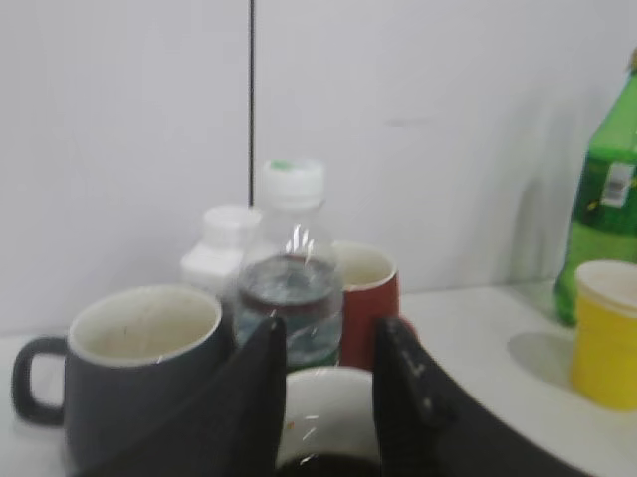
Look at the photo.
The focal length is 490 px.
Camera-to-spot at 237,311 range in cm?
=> 25.2 centimeters
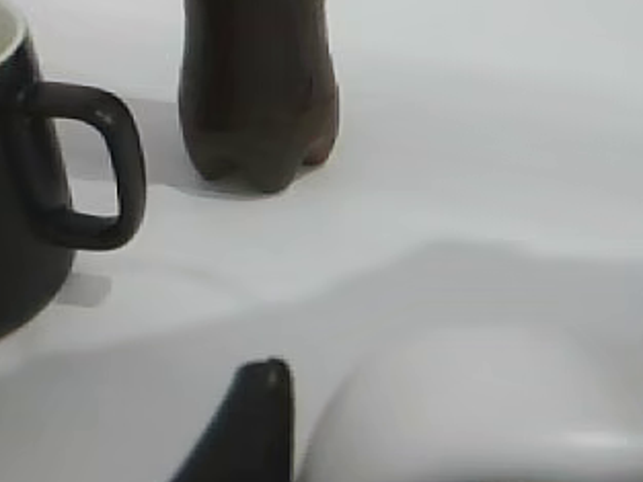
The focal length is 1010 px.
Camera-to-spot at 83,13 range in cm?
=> 50.4 centimeters
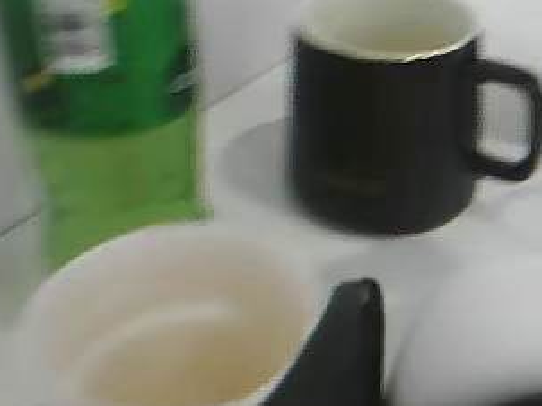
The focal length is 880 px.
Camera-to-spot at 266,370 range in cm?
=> 24.6 centimeters
